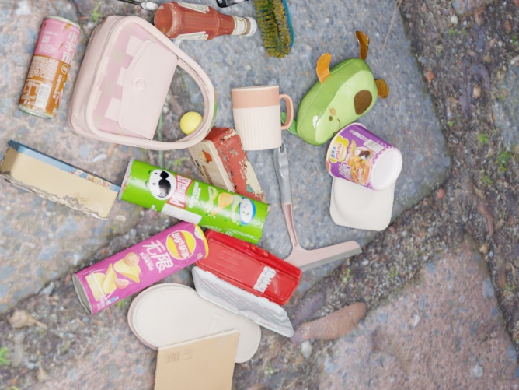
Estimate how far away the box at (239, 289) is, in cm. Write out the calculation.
Edge pixels: (192, 277), (291, 323)
True size parallel to the image plane ≈ 18.6 cm
Apparent size = sqrt((291 - 192)^2 + (323 - 277)^2) = 109 px
Focal length ≈ 710 px
Distance from the camera = focal length * true size / apparent size = 710 * 18.6 / 109 = 121.2 cm
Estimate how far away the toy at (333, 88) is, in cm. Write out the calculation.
Edge pixels: (288, 130), (371, 70)
True size parallel to the image plane ≈ 19.0 cm
Apparent size = sqrt((371 - 288)^2 + (130 - 70)^2) = 102 px
Distance from the camera = focal length * true size / apparent size = 710 * 19.0 / 102 = 132.3 cm
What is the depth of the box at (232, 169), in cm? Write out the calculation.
Edge pixels: (229, 127), (263, 203)
True size parallel to the image plane ≈ 14.1 cm
Apparent size = sqrt((263 - 229)^2 + (203 - 127)^2) = 83 px
Distance from the camera = focal length * true size / apparent size = 710 * 14.1 / 83 = 120.6 cm
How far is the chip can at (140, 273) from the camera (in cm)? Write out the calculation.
Edge pixels: (79, 297), (204, 235)
True size parallel to the image plane ≈ 22.2 cm
Apparent size = sqrt((204 - 79)^2 + (297 - 235)^2) = 140 px
Distance from the camera = focal length * true size / apparent size = 710 * 22.2 / 140 = 112.6 cm
